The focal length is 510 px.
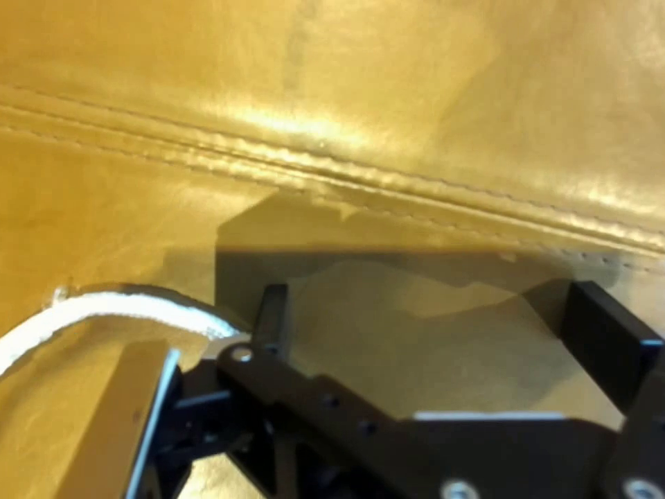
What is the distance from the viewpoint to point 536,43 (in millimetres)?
146

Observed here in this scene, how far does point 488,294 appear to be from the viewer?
0.16 meters

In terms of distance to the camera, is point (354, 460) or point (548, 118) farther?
point (548, 118)

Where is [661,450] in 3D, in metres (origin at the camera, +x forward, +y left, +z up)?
(0.076, -0.050, -0.031)

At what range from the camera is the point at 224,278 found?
16.1 cm

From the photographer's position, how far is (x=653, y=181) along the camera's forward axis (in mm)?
154

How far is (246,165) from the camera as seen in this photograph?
0.505 ft

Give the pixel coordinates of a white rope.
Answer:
(104, 305)

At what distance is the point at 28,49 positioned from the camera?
14.7 cm

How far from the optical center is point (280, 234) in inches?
6.23

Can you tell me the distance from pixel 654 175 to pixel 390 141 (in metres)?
0.08

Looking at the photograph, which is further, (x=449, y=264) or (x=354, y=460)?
(x=449, y=264)

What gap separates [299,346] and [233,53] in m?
0.09

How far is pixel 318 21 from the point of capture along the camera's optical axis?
0.15m

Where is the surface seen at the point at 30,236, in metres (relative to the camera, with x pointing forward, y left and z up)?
(0.158, 0.093, 0.004)

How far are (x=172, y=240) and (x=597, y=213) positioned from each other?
0.433 feet

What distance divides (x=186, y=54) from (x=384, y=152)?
0.06m
